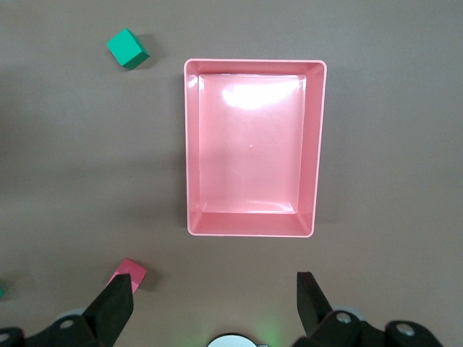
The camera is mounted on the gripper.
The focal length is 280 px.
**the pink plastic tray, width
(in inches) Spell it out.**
nine inches

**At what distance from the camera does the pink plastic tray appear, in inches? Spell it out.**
twenty-three inches

